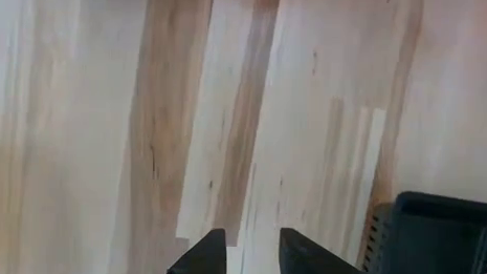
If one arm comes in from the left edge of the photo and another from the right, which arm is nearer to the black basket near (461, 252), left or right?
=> right
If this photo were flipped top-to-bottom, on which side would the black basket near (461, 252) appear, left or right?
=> right
